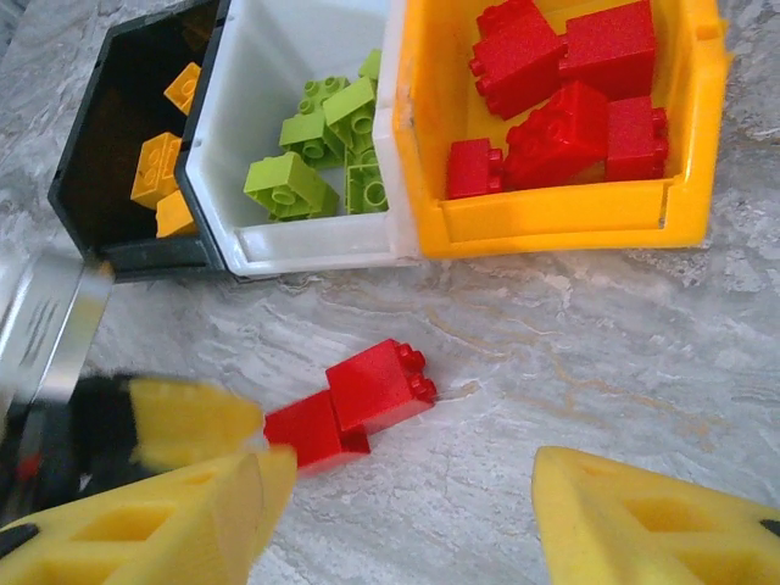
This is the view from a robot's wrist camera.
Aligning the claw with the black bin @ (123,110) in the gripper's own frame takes 195 mm left and 46 mm up.
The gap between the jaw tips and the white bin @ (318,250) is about 176 mm.
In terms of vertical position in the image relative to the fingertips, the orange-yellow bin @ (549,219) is further up.
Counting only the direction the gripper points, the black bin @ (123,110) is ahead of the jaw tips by 299 mm.
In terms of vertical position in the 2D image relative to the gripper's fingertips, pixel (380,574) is further down.
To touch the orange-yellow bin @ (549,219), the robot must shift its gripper 67 mm right, 13 mm up and 130 mm forward.
